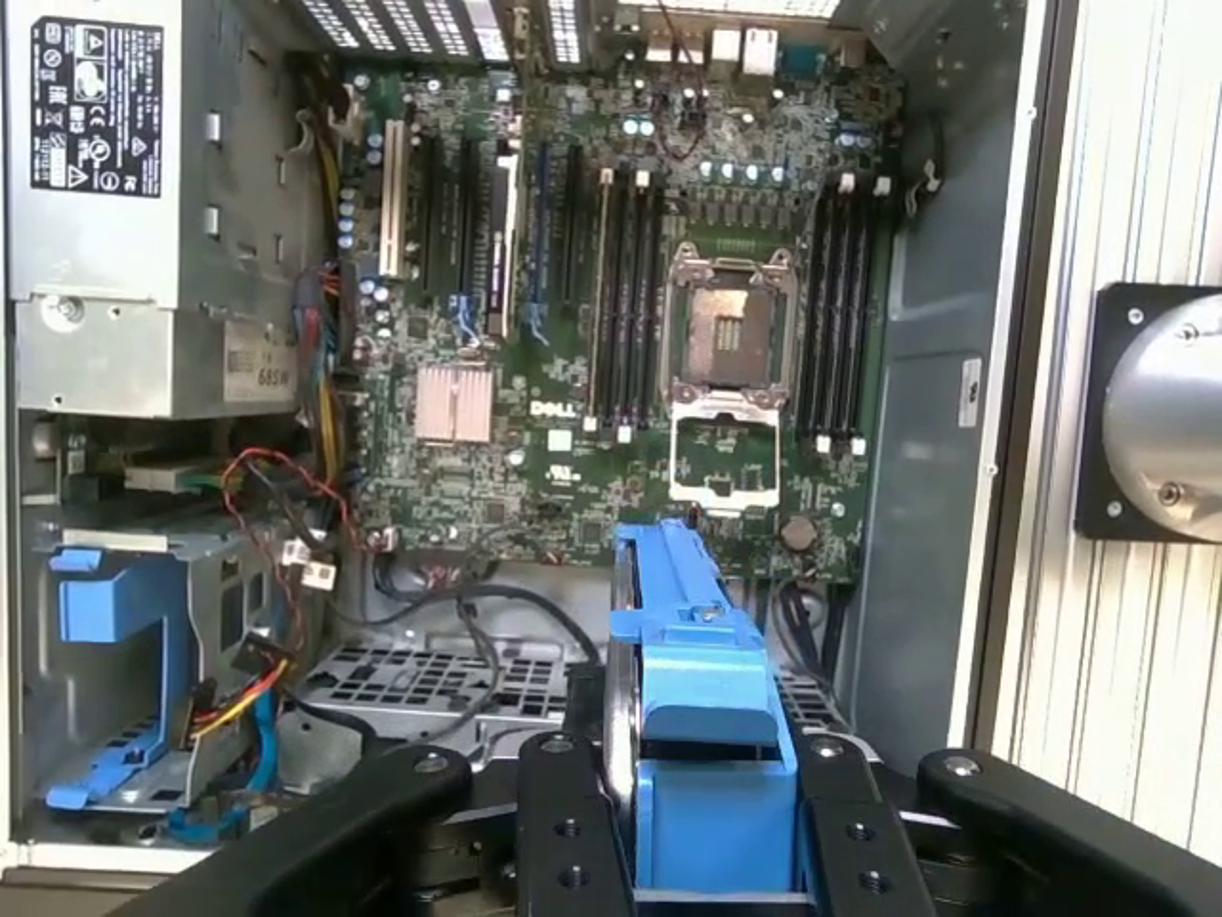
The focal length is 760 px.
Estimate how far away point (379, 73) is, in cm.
43.0
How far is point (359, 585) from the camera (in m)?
0.47
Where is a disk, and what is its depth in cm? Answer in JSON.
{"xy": [699, 705], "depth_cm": 10.1}
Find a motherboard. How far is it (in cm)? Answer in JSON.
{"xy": [631, 346], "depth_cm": 44.2}
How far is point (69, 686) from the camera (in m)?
0.35
